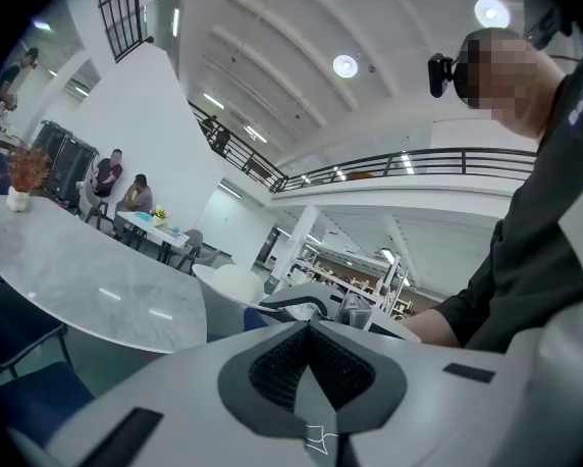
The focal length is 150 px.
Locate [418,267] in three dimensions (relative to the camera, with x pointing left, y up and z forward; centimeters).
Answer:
(-375.7, -98.0, 363.5)

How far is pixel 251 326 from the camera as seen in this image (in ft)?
3.281

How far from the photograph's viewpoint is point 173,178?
2613 mm

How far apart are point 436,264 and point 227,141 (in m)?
7.099

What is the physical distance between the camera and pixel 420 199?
1555 mm

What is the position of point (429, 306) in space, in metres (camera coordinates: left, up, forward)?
(-5.212, -2.730, 4.143)

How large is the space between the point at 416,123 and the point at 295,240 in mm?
4419

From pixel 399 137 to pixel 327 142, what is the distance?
2405 mm

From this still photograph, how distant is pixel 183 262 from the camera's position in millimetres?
1557

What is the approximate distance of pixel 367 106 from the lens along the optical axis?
4.083 metres

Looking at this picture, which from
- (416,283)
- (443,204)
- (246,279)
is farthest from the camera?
(416,283)

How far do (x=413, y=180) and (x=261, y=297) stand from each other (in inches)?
92.85

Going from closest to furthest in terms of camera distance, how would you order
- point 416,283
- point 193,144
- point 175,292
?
1. point 175,292
2. point 193,144
3. point 416,283

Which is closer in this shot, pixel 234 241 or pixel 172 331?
pixel 172 331

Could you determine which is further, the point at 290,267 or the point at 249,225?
the point at 249,225

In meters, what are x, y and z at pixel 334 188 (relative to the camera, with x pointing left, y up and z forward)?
(-0.847, 0.910, 2.918)

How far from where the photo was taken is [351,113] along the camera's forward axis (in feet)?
14.905

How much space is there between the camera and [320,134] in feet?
17.968

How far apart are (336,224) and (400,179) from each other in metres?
2.594

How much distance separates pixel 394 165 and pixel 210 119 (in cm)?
561.7

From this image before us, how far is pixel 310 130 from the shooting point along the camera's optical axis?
5.823 metres

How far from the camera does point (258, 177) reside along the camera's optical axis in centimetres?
558.0

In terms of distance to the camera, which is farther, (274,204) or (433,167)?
(274,204)
